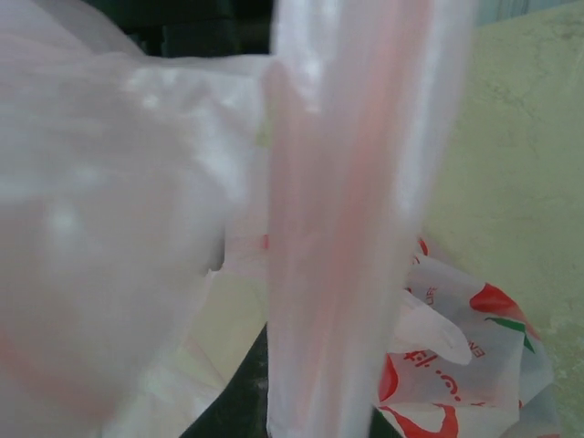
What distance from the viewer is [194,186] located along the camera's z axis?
0.16 meters

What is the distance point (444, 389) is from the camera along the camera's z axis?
5.40 inches

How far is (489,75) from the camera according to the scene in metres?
0.50

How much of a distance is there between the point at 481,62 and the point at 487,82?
0.171 ft

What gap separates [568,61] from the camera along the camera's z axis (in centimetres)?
48.0

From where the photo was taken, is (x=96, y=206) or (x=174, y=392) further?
(x=174, y=392)

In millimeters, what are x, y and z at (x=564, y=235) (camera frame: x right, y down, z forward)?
(255, 18, 331)

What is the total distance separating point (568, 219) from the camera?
34.0 cm

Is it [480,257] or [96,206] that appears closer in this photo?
[96,206]

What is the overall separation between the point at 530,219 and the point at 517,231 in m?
0.02

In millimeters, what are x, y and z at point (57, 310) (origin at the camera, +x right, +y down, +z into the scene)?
(-101, 41, 156)

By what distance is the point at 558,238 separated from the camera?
331 millimetres

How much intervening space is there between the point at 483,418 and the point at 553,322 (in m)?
0.22

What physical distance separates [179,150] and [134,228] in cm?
4.1

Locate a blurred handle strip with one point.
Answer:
(342, 228)

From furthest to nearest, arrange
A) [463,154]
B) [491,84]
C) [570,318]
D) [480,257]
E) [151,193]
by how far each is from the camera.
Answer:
1. [491,84]
2. [463,154]
3. [480,257]
4. [570,318]
5. [151,193]

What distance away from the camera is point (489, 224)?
35.8cm

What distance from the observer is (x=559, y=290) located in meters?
0.30
